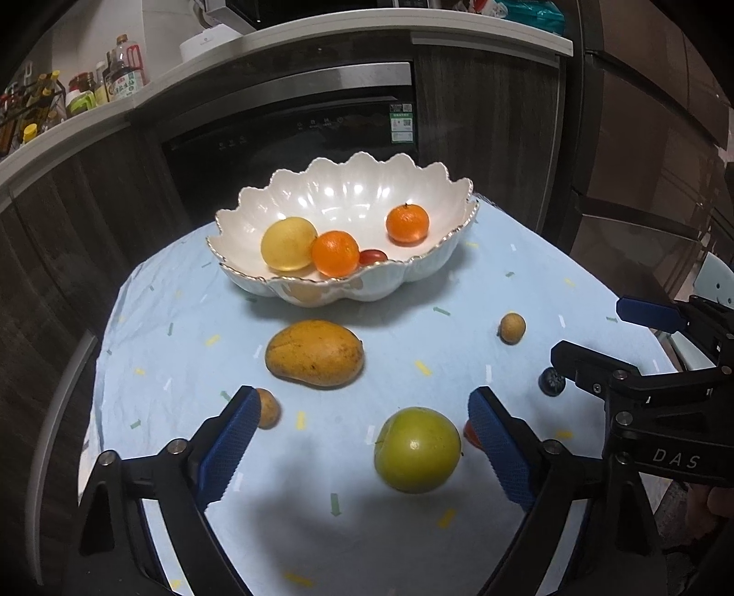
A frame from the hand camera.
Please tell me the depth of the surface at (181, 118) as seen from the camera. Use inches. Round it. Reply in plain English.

The camera sees the surface at (181, 118) at a depth of 17 in.

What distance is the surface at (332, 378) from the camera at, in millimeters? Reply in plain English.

The z-distance from the camera to the surface at (332, 378) is 186 mm.

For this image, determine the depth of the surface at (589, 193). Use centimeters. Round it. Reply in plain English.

The depth of the surface at (589, 193) is 40 cm.

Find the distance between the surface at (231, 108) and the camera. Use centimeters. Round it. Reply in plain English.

The depth of the surface at (231, 108) is 43 cm.

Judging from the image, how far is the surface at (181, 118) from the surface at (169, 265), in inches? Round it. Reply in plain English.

From the surface at (181, 118) to the surface at (169, 265) it is 15 in.

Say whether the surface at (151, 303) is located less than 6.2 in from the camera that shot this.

no

